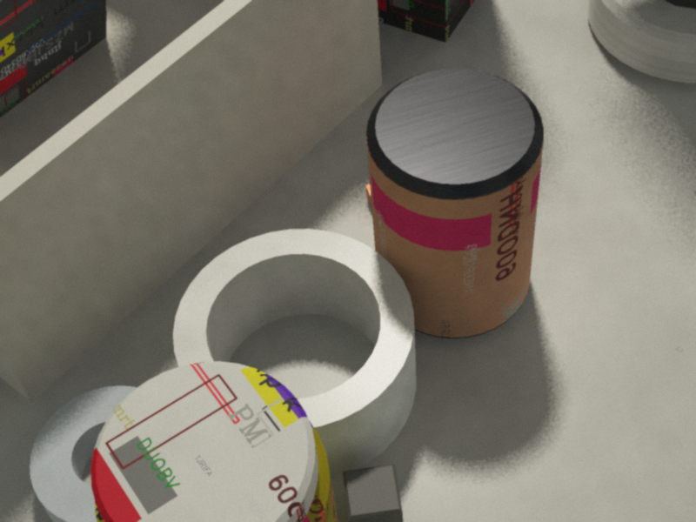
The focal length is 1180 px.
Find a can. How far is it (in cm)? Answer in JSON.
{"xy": [457, 196], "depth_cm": 47.1}
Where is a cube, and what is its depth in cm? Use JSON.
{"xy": [373, 494], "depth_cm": 48.8}
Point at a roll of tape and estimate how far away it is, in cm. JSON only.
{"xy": [318, 287], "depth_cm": 55.2}
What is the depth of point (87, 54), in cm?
68.9
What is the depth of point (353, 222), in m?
0.60
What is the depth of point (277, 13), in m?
0.55
